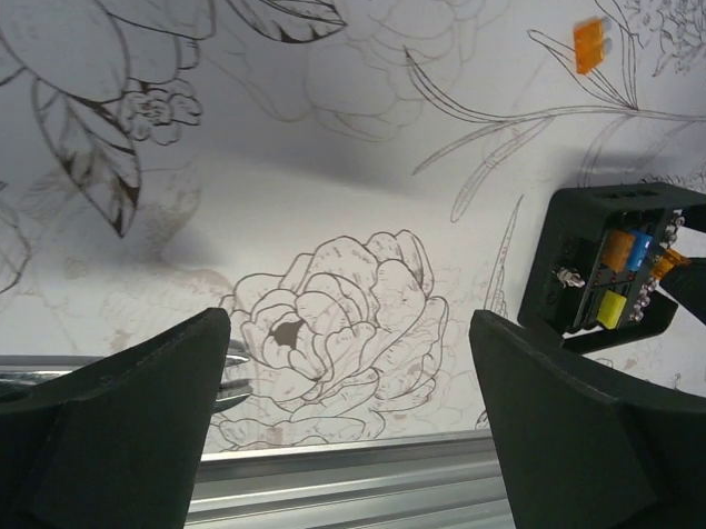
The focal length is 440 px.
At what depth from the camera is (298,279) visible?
0.615 ft

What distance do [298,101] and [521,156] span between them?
0.358ft

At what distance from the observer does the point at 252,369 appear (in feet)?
0.656

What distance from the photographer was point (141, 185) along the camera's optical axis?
0.148 meters

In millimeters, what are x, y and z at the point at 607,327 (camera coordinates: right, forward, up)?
(140, 237, -34)

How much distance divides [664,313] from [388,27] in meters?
0.227

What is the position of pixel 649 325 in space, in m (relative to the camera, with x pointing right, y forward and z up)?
(0.176, 0.255, -0.036)

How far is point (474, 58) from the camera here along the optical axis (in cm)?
17.1

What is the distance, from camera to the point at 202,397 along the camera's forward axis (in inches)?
4.96

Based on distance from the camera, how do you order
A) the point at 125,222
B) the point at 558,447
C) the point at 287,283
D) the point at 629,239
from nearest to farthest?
the point at 558,447
the point at 125,222
the point at 287,283
the point at 629,239

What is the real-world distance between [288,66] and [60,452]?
12.9cm

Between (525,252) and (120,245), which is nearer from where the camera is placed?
(120,245)

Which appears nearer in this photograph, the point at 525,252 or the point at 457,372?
the point at 525,252

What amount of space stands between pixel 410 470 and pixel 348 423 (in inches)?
2.98

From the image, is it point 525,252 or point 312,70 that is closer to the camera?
point 312,70

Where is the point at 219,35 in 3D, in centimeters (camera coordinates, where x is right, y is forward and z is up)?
(-4.2, 13.6, 7.2)

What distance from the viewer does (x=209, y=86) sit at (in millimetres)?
142

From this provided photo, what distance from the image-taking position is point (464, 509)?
0.333m

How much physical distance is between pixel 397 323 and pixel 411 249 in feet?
0.136

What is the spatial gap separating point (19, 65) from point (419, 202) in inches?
5.72

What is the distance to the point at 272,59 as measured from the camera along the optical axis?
145 millimetres

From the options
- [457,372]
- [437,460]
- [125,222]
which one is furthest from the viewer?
[437,460]

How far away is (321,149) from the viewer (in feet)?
0.542
